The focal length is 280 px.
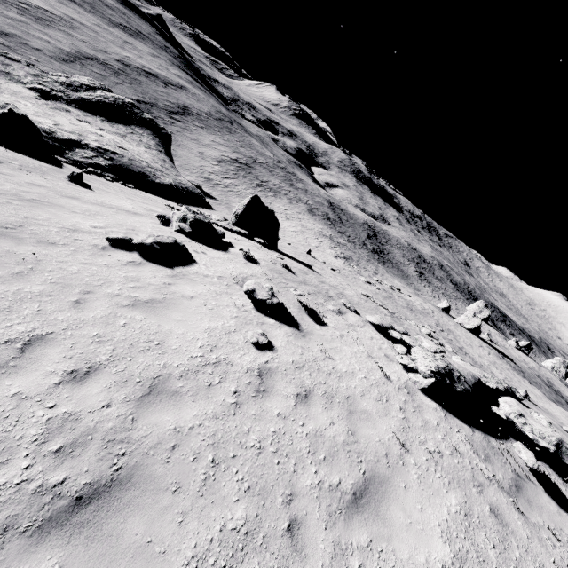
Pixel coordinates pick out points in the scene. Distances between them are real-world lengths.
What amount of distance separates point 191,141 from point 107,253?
2158 inches

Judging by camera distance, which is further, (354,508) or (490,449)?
(490,449)

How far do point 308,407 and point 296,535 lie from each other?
7.12 ft

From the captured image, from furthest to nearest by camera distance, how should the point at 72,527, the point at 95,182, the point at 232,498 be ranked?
the point at 95,182 > the point at 232,498 > the point at 72,527

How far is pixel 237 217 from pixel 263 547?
633 inches

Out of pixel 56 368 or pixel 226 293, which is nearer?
pixel 56 368

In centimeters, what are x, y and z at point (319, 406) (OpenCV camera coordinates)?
(78, 265, 618)

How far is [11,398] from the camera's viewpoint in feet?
13.5

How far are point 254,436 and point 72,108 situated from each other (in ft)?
127

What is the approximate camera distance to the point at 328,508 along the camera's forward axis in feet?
15.2

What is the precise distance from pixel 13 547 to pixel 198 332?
4072 mm

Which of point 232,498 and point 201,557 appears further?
point 232,498

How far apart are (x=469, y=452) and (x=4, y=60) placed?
1897 inches

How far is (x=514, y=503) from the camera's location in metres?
5.84

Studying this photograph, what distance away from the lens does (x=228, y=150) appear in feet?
206

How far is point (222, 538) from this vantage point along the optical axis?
379cm

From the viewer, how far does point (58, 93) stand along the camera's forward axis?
97.6ft

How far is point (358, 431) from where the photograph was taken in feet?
19.8

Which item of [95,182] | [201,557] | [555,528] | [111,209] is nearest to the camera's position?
[201,557]

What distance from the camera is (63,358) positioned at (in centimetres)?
490

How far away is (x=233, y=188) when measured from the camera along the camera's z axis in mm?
46625

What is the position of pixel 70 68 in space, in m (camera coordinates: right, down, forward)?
(-35.35, -35.64, 47.03)

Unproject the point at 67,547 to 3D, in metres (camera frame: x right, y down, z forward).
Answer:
(-2.42, 2.94, 3.17)
